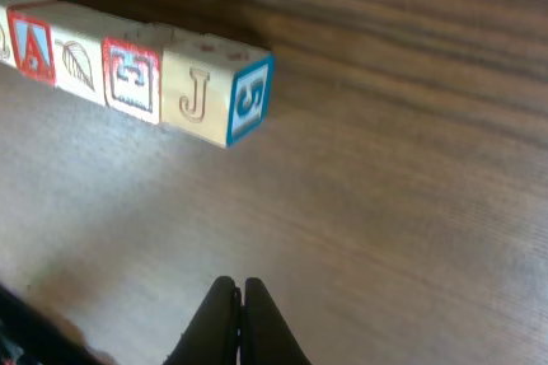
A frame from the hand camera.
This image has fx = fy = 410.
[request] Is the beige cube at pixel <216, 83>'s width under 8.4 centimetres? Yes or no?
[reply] yes
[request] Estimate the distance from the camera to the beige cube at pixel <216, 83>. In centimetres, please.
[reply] 14.0
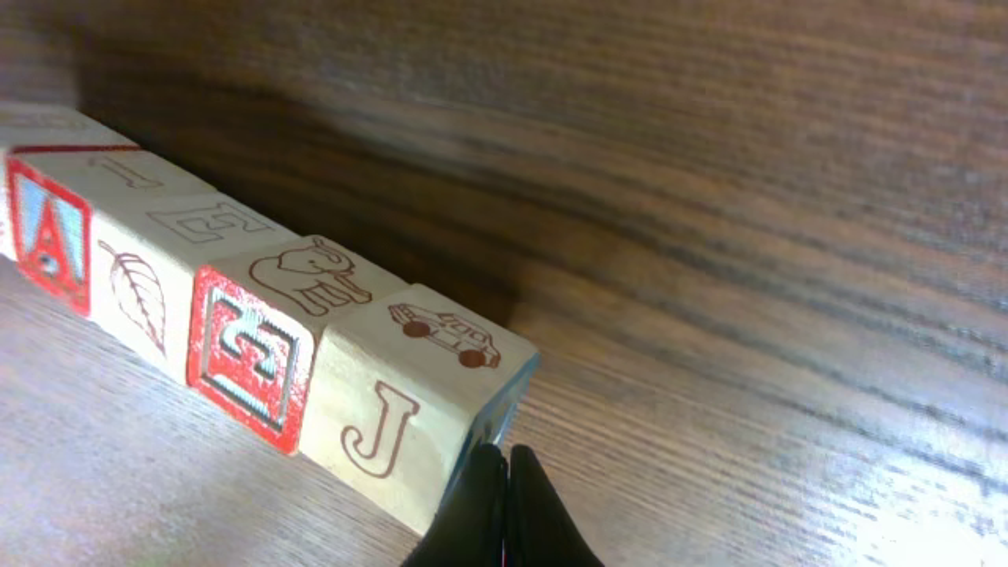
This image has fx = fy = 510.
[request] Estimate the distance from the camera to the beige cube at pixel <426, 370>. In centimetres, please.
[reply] 8.7
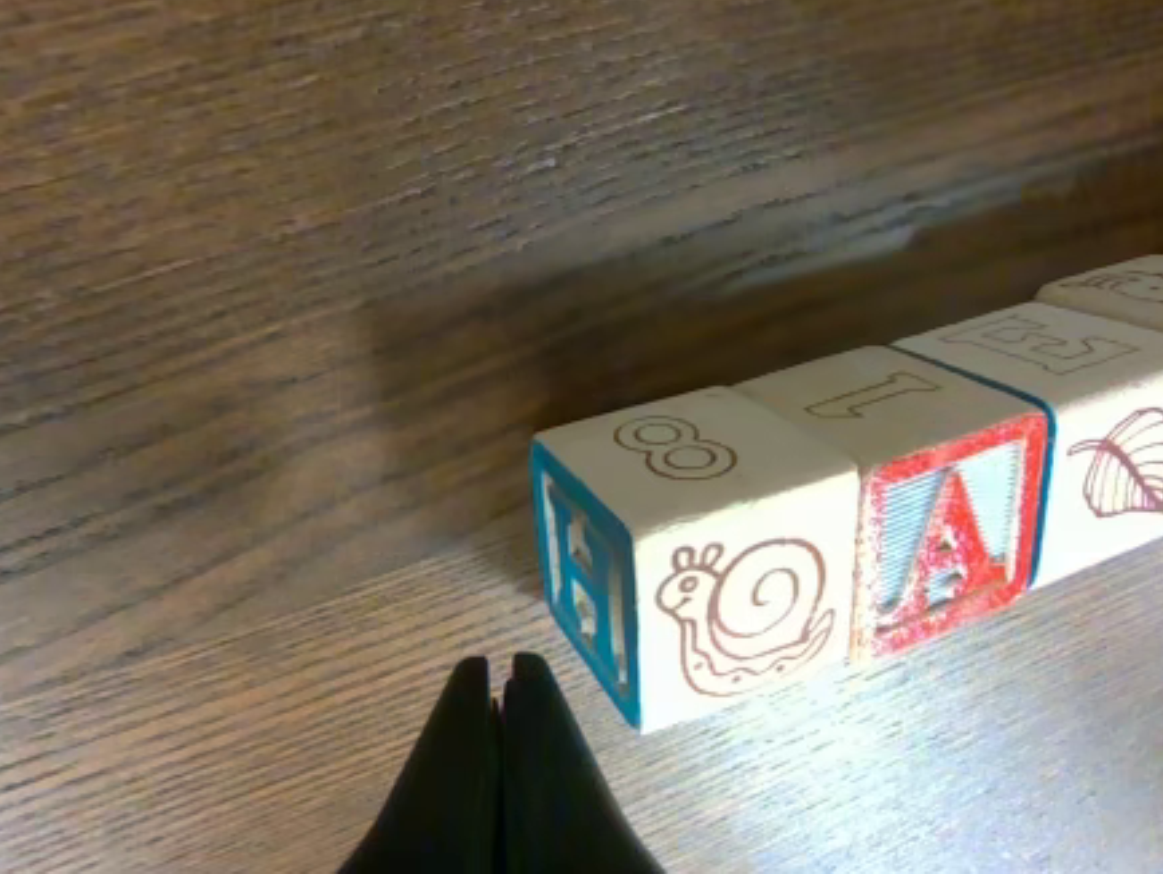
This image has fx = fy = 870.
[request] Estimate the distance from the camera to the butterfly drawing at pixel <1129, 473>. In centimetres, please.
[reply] 12.0
